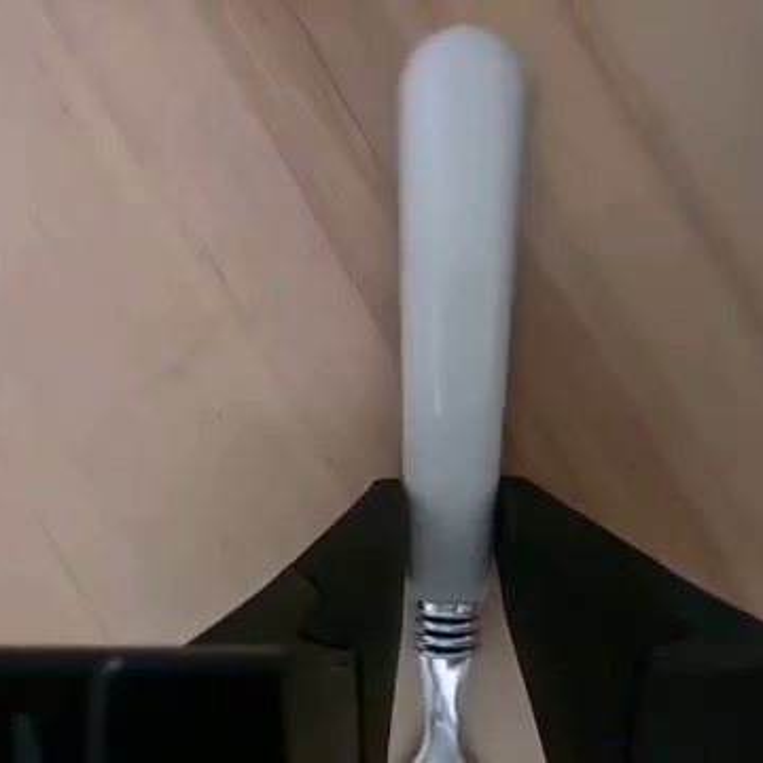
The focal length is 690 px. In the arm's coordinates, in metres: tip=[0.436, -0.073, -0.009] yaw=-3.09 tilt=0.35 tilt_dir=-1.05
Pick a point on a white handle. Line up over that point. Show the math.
White handle: at (452, 556)
Spot straight below the gripper: (457, 500)
Offset right in the image ~ 0.001 m
Offset up in the image ~ -0.006 m
Image right, in the arm's axes = (cos(yaw), sin(yaw)) = (cos(-3.09), sin(-3.09)) = (-0.999, -0.052)
Image up, in the arm's axes = (-sin(yaw), cos(yaw)) = (0.052, -0.999)
Move = offset right * image right + offset up * image up = 0.001 * (-0.999, -0.052) + (-0.006) * (0.052, -0.999) = (-0.001, 0.006) m
New position = tip + move = (0.436, -0.073) + (-0.001, 0.006) = (0.435, -0.067) m
Distance to move = sqrt((-0.001)**2 + 0.006**2) = 0.006 m
Lined up to begin with (within 0.02 m)? 0.006 < 0.02, so yes
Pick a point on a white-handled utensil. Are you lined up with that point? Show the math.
White-handled utensil: at (460, 255)
Spot straight below the gripper: (457, 500)
Offset right in the image ~ 0.002 m
Offset up in the image ~ 0.036 m
Image right, in the arm's axes = (cos(yaw), sin(yaw)) = (cos(-3.09), sin(-3.09)) = (-0.999, -0.052)
Image up, in the arm's axes = (-sin(yaw), cos(yaw)) = (0.052, -0.999)
Move = offset right * image right + offset up * image up = 0.002 * (-0.999, -0.052) + 0.036 * (0.052, -0.999) = (0.000, -0.036) m
New position = tip + move = (0.436, -0.073) + (0.000, -0.036) = (0.436, -0.109) m
Distance to move = sqrt(0.000**2 + (-0.036)**2) = 0.036 m
Lined up (within 0.02 m)? 0.036 >= 0.02, so no
